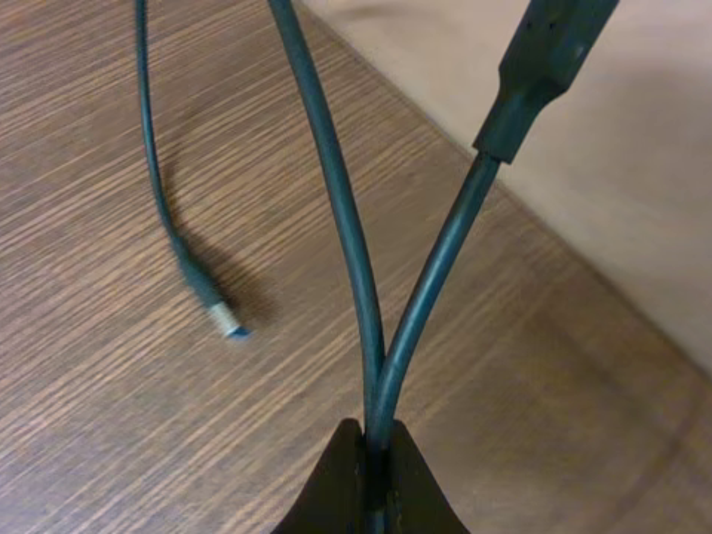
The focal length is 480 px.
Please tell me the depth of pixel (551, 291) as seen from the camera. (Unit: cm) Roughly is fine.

21

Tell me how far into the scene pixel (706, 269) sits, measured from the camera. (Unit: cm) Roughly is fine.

17

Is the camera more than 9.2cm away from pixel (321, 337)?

Yes.

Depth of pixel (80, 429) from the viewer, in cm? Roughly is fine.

17

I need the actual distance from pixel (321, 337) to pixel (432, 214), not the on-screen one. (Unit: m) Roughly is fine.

0.08

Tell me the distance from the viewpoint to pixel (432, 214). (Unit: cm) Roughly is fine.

22

